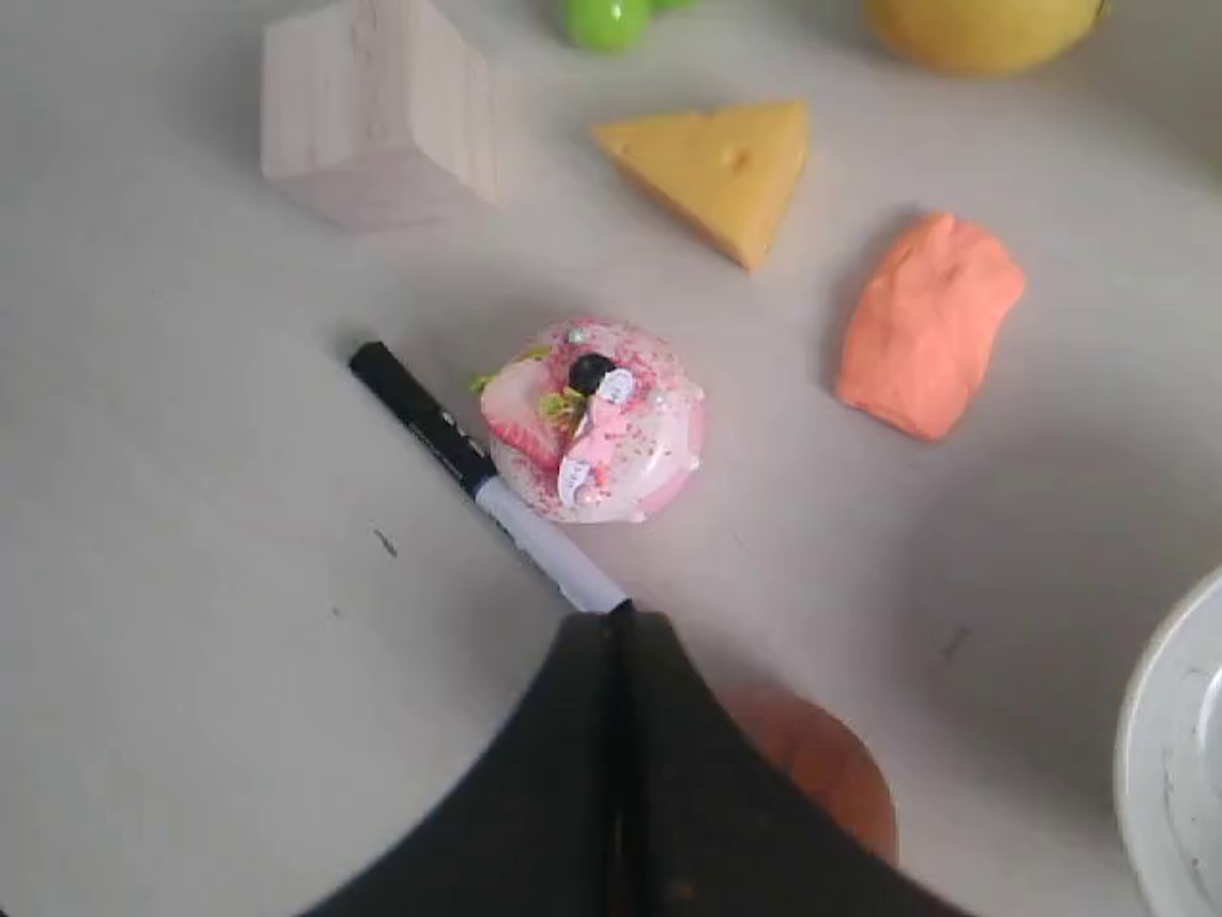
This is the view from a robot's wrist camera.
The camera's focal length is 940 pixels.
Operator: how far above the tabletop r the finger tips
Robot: The tips are 8.0 inches up.
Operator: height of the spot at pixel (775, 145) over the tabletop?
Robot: Its height is 1.2 inches.
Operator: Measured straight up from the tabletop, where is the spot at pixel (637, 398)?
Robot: It's 1.9 inches up.
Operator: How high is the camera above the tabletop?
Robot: It's 12.5 inches up.
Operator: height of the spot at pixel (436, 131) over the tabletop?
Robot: Its height is 1.9 inches.
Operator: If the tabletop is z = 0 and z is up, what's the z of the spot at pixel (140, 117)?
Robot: It's 0.0 inches up.
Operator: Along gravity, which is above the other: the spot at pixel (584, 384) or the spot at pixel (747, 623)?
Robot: It's the spot at pixel (584, 384).
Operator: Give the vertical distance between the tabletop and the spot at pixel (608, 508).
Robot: Its height is 1.7 inches.
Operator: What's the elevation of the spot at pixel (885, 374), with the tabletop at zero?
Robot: It's 0.6 inches up.
